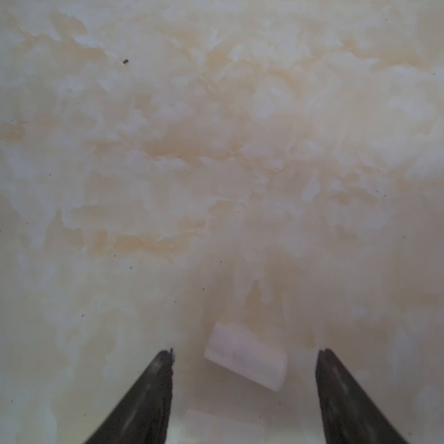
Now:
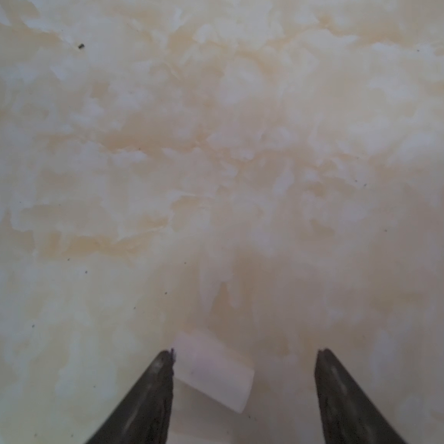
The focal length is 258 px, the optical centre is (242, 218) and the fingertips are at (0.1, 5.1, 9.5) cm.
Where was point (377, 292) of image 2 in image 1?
[395, 294]
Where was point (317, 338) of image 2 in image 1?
[339, 333]
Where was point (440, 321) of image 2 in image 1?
out of view
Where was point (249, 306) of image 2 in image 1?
[279, 303]
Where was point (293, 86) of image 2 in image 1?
[319, 103]
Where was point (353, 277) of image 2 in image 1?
[374, 279]
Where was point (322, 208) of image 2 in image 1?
[346, 215]
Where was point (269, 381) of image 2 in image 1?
[297, 370]
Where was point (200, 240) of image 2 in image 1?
[235, 241]
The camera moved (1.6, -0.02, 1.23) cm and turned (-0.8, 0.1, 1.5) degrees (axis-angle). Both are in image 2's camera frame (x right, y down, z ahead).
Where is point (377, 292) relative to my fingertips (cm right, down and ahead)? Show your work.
In image 1: (395, 294)
Lens distortion: small
Corrected for the turn = (395, 294) rotated by (0.8, -0.1, -1.5) degrees = (396, 286)
Parallax in x = 396 - 377 = 19 px
Pixels from centre = 396 - 242 = 154 px
Depth = (focal length * move right - pixels from centre * move ahead) / parallax = (258 * 1.6 - 154 * 1.23) / 19 = (412.8 - 189.42) / 19 = 223.38 / 19 = 11.8 cm
Right of the camera: about 6.1 cm
Down from the camera: about 3.2 cm
Offset = (right, down, depth) - fingertips = (6.1, 3.2, 11.8) - (0.1, 5.1, 9.5) = (6.0, -1.9, 2.3) cm
Between the fingers? no
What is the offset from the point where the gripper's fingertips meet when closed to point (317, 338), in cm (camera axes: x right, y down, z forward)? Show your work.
In image 1: (339, 333)
Lens distortion: small
Corrected for the turn = (339, 333) rotated by (0.8, -0.1, -1.5) degrees = (341, 326)
Parallax in x = 341 - 317 = 24 px
Pixels from centre = 341 - 242 = 99 px
Depth = (focal length * move right - pixels from centre * move ahead) / parallax = (258 * 1.6 - 99 * 1.23) / 24 = (412.8 - 121.77) / 24 = 291.03 / 24 = 12.1 cm
Right of the camera: about 3.5 cm
Down from the camera: about 5.3 cm
Offset = (right, down, depth) - fingertips = (3.5, 5.3, 12.1) - (0.1, 5.1, 9.5) = (3.4, 0.2, 2.6) cm
Between the fingers? no
